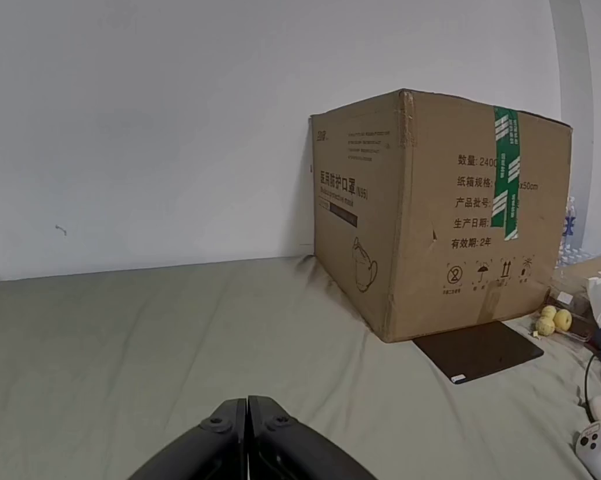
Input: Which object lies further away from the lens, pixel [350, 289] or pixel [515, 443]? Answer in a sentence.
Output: It would be pixel [350, 289].
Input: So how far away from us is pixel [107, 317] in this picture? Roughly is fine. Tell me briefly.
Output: Close to 716 millimetres.
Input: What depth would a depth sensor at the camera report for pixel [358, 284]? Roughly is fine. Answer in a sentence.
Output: I'd say 803 millimetres.
